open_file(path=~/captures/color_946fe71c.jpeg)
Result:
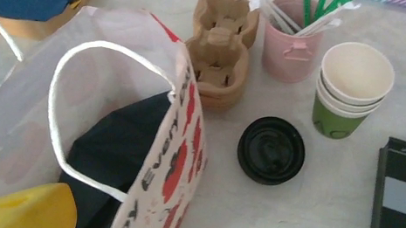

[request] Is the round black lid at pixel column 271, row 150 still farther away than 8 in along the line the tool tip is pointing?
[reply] yes
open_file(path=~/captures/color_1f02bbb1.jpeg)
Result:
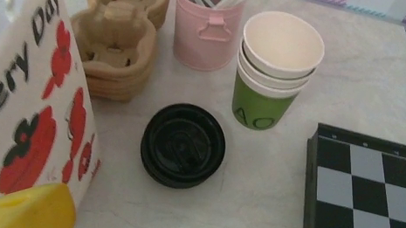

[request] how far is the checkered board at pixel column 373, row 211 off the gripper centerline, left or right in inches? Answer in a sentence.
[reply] The side-to-side move that centers the gripper on the checkered board at pixel column 373, row 211 is 5.6 in right.
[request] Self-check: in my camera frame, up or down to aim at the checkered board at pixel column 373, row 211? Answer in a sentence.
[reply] As shown by the wrist cam, the gripper reaches the checkered board at pixel column 373, row 211 in aim by moving down.
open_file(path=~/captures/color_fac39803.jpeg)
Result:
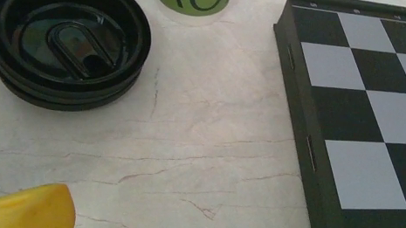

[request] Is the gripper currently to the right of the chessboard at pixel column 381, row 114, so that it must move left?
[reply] no
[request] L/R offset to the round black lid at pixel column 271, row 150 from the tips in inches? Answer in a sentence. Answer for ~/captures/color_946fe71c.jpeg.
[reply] The left/right displacement of the round black lid at pixel column 271, row 150 relative to the tool tip is 1.7 in right.
